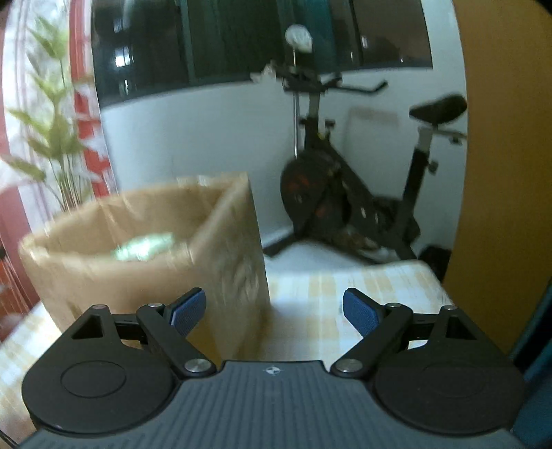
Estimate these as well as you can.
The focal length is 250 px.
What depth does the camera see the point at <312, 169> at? 1270 millimetres
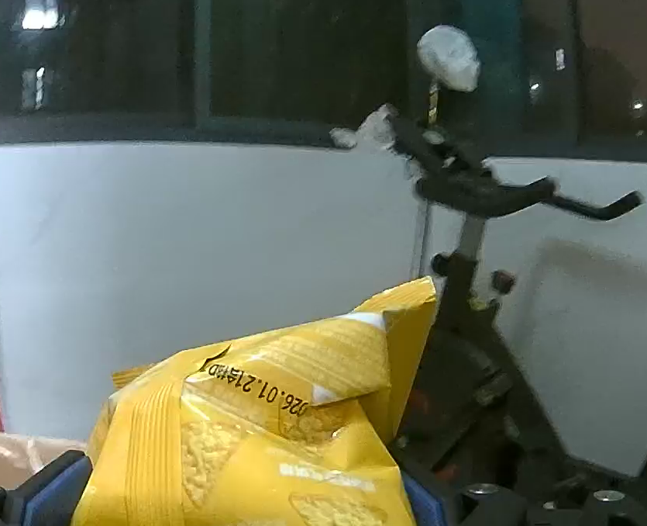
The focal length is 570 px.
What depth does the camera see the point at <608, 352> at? 1200 millimetres
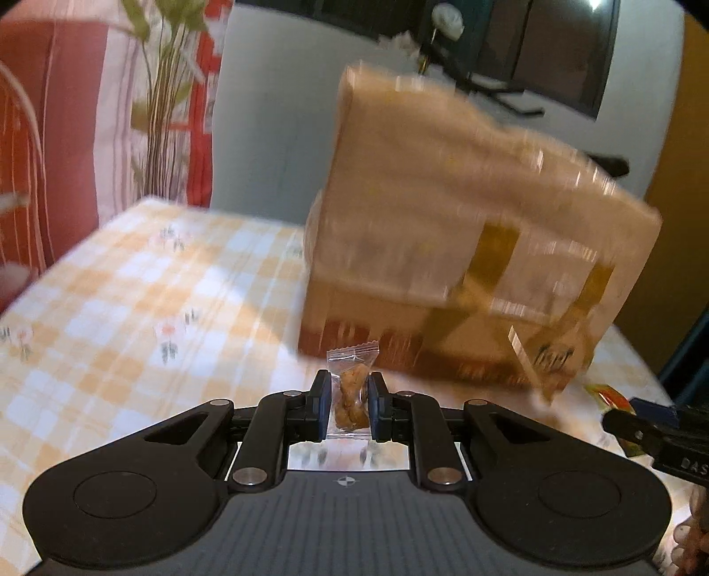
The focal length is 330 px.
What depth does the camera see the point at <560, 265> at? 211 millimetres
